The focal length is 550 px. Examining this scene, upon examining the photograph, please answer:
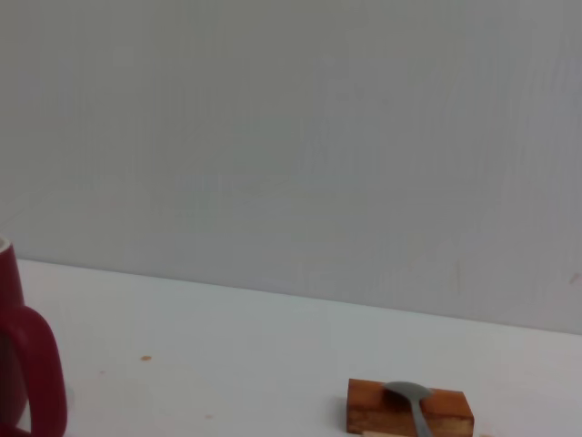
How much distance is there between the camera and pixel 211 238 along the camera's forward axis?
1.594ft

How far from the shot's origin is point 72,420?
10.58 inches

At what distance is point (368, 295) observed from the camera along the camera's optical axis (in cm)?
46.9

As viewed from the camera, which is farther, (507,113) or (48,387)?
(507,113)

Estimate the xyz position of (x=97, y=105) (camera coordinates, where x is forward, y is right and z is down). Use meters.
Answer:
(0.477, -0.171, -0.099)

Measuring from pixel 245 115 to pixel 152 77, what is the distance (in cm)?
8.5

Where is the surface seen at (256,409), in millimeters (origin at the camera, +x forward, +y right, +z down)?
(291, -21, 100)

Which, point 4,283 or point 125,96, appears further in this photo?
point 125,96

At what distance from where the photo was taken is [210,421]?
0.277m

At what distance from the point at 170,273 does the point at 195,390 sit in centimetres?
21.0

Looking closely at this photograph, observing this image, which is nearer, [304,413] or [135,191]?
[304,413]

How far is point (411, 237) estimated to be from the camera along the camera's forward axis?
45.0cm

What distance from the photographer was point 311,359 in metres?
0.358

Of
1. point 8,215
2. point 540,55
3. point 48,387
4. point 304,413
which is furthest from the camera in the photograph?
point 8,215

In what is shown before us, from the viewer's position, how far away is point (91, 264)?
517 mm

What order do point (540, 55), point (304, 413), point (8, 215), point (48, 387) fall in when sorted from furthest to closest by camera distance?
point (8, 215), point (540, 55), point (304, 413), point (48, 387)

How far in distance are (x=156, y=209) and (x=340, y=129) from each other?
179 millimetres

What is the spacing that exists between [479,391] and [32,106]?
43.0 cm

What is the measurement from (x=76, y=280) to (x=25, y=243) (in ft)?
0.276

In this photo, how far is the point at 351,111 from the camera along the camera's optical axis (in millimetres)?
434

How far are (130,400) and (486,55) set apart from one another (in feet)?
1.088

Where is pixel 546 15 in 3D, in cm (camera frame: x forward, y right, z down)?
(39.1, 17.5, -14.3)

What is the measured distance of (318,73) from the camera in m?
0.431
